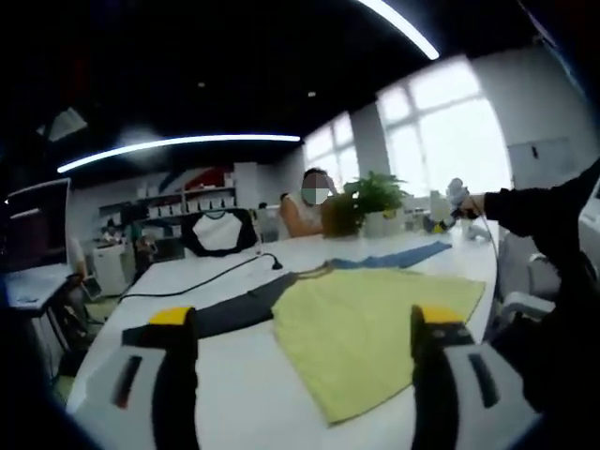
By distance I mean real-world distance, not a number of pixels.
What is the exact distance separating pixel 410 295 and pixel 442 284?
87 millimetres

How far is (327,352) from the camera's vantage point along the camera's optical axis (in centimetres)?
21.1

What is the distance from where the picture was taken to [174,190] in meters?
4.319

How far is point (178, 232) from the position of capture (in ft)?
13.804

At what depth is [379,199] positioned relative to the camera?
1004 mm

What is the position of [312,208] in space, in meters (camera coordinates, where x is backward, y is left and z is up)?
(-1.485, -0.054, 0.103)

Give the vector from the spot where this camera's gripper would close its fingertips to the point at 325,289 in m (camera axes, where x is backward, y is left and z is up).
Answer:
(-0.297, -0.048, -0.100)

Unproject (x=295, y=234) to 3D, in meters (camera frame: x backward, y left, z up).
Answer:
(-1.402, 0.070, -0.091)

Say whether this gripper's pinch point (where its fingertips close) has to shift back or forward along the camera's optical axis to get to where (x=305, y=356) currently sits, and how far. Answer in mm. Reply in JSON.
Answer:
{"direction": "forward", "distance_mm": 83}

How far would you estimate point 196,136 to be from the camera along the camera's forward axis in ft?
10.069

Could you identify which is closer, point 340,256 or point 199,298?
point 199,298

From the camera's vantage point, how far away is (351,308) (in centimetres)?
31.7

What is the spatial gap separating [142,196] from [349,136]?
5.091 metres

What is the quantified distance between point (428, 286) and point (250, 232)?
3.578 ft

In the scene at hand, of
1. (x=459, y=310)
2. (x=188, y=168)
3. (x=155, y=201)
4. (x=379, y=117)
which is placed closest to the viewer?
(x=459, y=310)

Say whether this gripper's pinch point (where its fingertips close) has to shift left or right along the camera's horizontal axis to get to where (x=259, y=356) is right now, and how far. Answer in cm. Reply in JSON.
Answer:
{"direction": "left", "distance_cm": 6.0}

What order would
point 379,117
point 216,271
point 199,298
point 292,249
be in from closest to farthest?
point 199,298, point 216,271, point 292,249, point 379,117

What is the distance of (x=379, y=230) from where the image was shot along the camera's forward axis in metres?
1.014

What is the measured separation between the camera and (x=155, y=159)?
12.759ft

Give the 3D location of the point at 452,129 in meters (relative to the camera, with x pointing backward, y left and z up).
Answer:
(-1.682, -1.784, 1.121)

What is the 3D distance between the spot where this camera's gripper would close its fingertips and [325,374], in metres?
0.132

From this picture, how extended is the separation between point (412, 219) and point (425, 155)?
169.7 centimetres

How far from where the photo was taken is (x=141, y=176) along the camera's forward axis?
3.734 meters

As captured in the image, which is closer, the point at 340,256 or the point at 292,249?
the point at 340,256

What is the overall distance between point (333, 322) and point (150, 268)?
942 mm

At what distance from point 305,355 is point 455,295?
281 mm

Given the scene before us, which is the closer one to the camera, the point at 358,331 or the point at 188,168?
the point at 358,331
